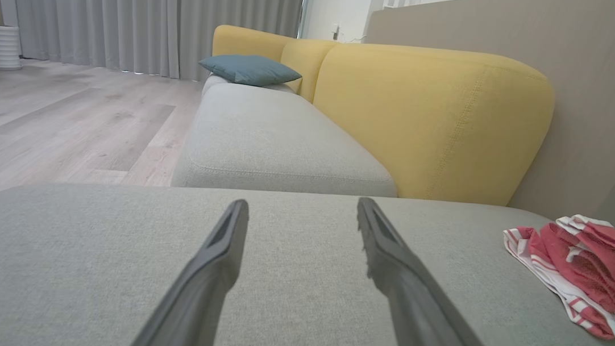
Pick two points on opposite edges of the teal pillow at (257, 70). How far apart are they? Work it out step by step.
True size ≈ 66.1 cm
Edges: (199, 62), (301, 76)
Size in the image = √((301 - 199)² + (76 - 62)²) = 103 px
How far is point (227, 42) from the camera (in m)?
2.614
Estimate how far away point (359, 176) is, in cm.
70.7
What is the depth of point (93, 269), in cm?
25.9
